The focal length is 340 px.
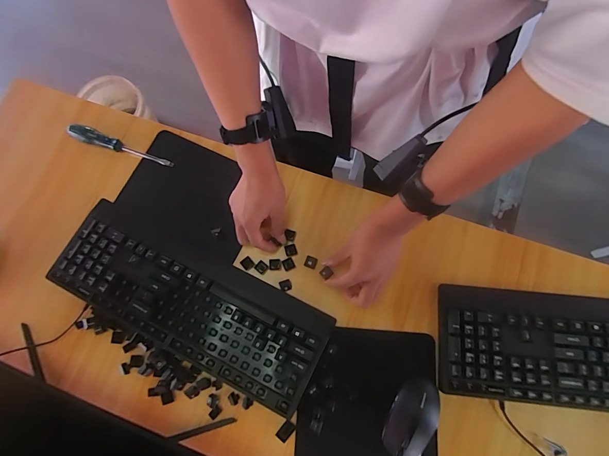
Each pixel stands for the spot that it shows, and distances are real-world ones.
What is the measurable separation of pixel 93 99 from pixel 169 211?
3.142 ft

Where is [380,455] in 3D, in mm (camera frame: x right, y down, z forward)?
(104, 311, 466)

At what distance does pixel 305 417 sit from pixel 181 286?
0.267 meters

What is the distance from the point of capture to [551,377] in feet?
1.521

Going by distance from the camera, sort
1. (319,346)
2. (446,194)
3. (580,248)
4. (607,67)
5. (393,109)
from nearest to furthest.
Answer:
1. (607,67)
2. (446,194)
3. (393,109)
4. (319,346)
5. (580,248)

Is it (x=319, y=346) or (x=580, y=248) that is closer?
(x=319, y=346)

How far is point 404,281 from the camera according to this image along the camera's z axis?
0.535 metres

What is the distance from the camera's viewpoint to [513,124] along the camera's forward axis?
31.2cm

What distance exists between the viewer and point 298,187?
0.585 meters

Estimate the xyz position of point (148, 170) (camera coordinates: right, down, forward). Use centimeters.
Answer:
(-27.3, -10.1, 59.8)

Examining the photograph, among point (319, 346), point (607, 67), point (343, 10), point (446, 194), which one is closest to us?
point (607, 67)

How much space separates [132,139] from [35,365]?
1.297ft

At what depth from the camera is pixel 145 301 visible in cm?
52.2

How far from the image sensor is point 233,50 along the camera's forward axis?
1.227 ft

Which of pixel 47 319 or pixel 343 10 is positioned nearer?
pixel 343 10

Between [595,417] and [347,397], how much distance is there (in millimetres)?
342

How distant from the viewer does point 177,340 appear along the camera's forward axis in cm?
51.3

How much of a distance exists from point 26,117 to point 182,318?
1.575 ft

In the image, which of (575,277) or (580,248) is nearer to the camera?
(575,277)

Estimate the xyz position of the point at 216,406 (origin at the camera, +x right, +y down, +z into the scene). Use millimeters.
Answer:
(-128, 260, 495)

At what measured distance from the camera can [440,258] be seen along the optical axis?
1.776 ft

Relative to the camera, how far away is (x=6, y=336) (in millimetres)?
536

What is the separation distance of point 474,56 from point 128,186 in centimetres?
54.7
